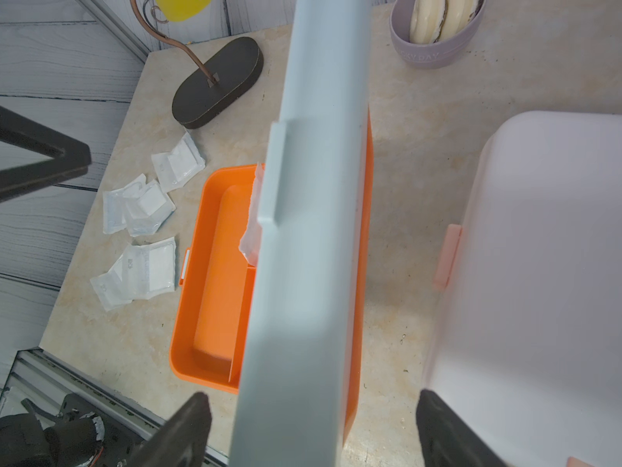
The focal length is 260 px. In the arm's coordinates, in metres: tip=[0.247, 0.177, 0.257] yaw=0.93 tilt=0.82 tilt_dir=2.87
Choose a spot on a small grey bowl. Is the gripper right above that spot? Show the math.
Small grey bowl: at (429, 55)
Where the gripper would land: (388, 349)
Offset right in the picture ≈ 0.080 m
Offset up in the picture ≈ 0.340 m
Picture right, in the arm's axes = (cos(yaw), sin(yaw)) = (cos(0.93), sin(0.93)) = (0.598, 0.802)
Picture up, in the arm's axes = (-sin(yaw), cos(yaw)) = (-0.802, 0.598)
Move = offset right · picture right + offset up · picture up = 0.080 · (0.598, 0.802) + 0.340 · (-0.802, 0.598) = (-0.225, 0.267) m
Target = tip + move = (0.247, 0.177) + (-0.225, 0.267) = (0.022, 0.444) m
Length of the move = √((-0.225)² + 0.267²) = 0.349 m
Lined up (within 0.02 m)? 0.349 ≥ 0.02, so no
